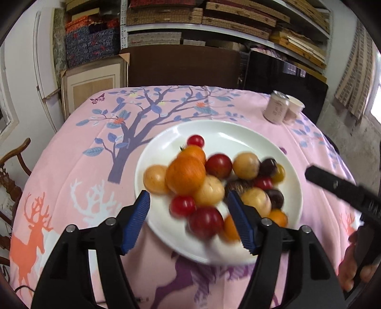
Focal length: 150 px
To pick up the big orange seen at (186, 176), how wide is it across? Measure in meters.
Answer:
0.042 m.
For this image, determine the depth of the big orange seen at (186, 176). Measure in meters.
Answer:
0.150 m.
